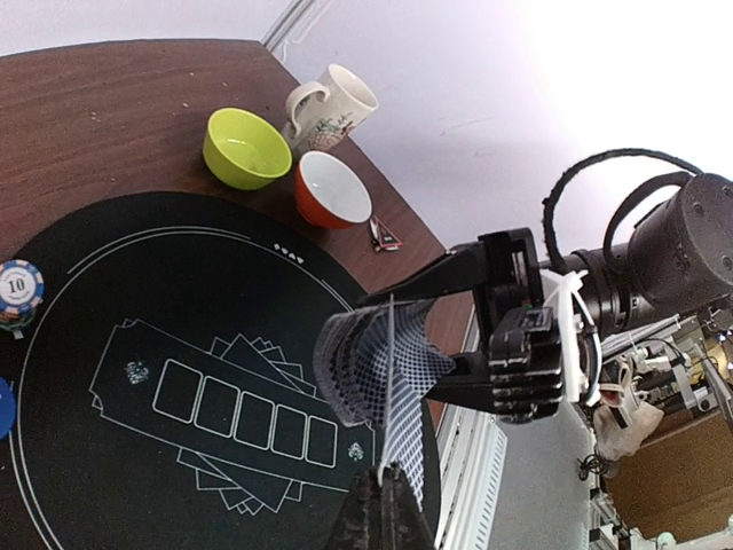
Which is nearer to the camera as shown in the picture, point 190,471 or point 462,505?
point 190,471

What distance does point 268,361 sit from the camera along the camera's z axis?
0.346m

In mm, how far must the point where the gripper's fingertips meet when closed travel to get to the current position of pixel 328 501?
263

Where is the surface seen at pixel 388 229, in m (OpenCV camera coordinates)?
(0.019, -0.093, 0.627)

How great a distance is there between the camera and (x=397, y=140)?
74.4 centimetres

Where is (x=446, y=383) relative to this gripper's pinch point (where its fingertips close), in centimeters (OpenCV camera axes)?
(3.7, 0.1, 11.2)

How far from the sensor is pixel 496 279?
0.649 feet

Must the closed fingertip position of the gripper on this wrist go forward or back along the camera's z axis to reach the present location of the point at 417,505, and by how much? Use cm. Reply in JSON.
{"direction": "back", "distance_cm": 2.1}

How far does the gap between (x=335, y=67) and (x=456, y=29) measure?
0.986ft

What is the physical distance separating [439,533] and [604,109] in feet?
2.379

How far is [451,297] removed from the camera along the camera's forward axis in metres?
0.677

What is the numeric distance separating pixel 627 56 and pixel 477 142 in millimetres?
344

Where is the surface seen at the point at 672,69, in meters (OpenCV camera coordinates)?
(0.538, -0.396, 0.482)

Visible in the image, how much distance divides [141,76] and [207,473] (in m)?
0.479

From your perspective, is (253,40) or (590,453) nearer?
(253,40)

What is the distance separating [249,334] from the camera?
13.62 inches

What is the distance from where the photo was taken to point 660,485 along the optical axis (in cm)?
191.2

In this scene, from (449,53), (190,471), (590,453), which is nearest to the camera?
(190,471)

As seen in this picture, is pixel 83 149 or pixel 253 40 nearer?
pixel 83 149

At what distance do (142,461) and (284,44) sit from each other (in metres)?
0.824

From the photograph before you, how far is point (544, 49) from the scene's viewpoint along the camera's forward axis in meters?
0.563

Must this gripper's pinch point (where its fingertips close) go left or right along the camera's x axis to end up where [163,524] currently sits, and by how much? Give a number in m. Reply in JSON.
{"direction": "left", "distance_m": 0.151}

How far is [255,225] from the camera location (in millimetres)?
421

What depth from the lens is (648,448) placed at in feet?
7.216

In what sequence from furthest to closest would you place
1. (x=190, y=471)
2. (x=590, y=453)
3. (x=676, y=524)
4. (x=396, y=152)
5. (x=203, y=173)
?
(x=676, y=524), (x=590, y=453), (x=396, y=152), (x=203, y=173), (x=190, y=471)

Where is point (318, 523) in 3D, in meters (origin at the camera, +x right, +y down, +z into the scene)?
(-0.051, 0.206, 0.291)

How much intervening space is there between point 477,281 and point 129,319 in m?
0.262
